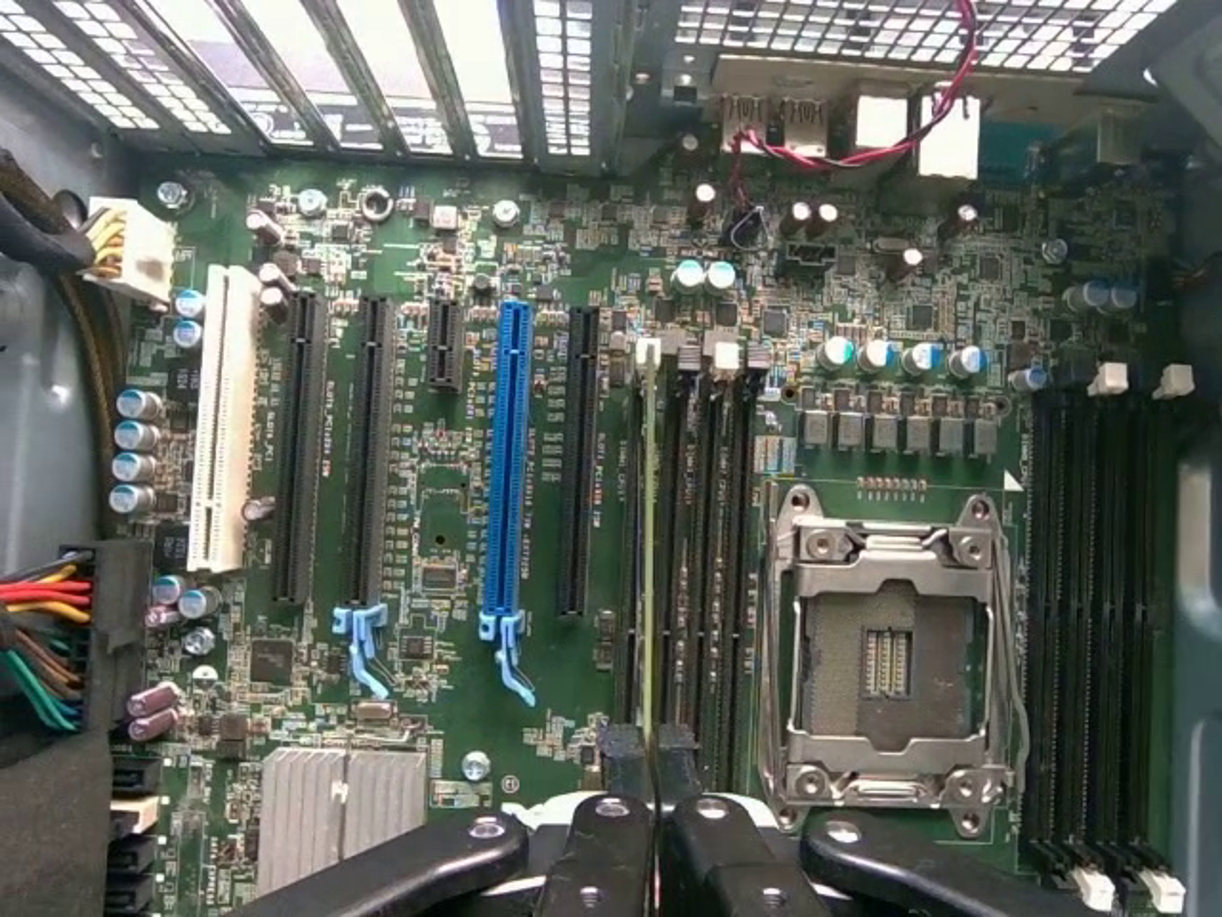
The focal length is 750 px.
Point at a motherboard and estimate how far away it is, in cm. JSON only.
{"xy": [753, 457], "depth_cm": 22.6}
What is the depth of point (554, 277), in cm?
22.9
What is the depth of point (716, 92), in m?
0.21
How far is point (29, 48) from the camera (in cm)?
17.5
